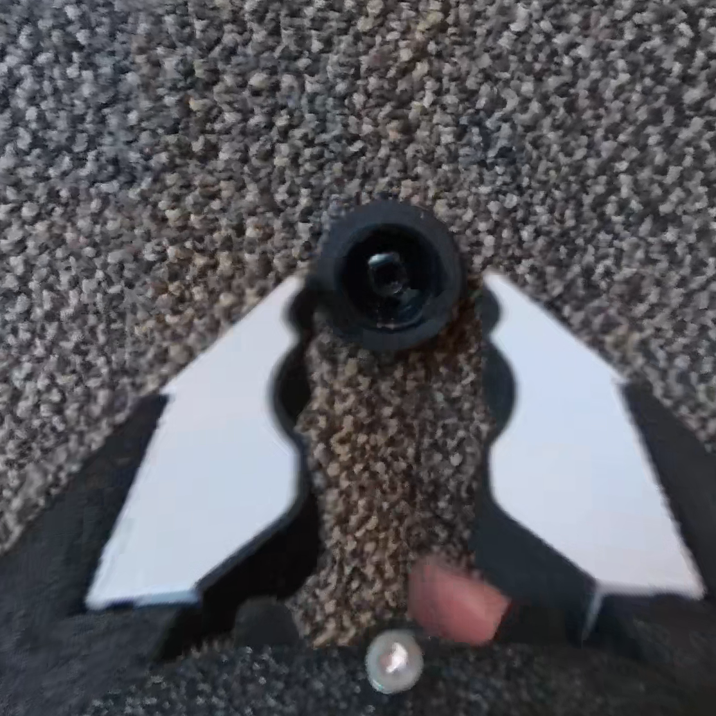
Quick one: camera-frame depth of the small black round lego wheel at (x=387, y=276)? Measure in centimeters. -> 14.8 cm
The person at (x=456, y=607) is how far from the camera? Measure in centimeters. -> 18.4 cm
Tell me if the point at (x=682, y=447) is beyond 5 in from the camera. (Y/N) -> N
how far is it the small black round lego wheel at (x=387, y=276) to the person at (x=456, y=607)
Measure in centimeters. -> 11.9 cm
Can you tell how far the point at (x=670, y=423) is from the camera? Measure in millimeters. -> 83 mm
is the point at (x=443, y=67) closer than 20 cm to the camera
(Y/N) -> Y
